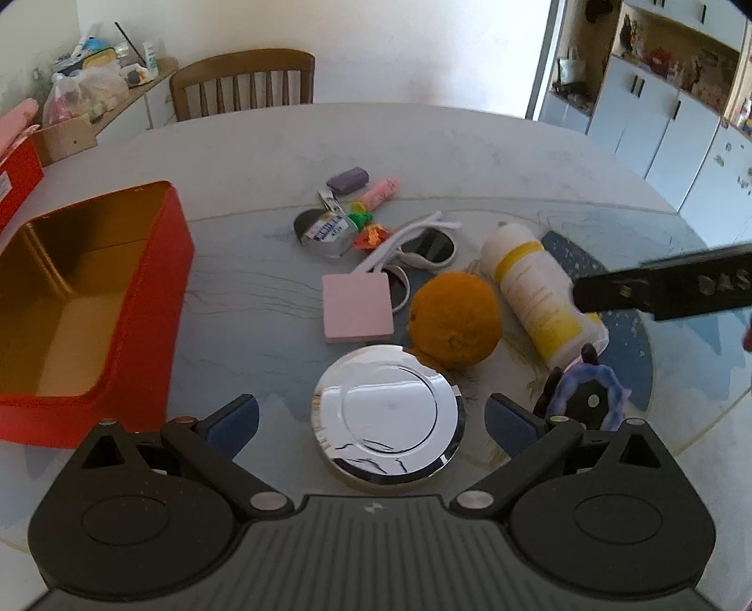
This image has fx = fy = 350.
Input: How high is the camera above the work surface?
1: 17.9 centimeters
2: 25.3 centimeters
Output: 1: 17.9 centimeters
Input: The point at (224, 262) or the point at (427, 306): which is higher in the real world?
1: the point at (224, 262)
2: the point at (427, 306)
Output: 2: the point at (427, 306)
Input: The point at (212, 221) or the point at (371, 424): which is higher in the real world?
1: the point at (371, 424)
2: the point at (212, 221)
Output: 1: the point at (371, 424)
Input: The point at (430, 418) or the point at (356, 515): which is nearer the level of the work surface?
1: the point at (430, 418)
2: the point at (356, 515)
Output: 1: the point at (430, 418)
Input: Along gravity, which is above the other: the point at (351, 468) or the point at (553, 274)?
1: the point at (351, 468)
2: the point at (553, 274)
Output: 2: the point at (553, 274)
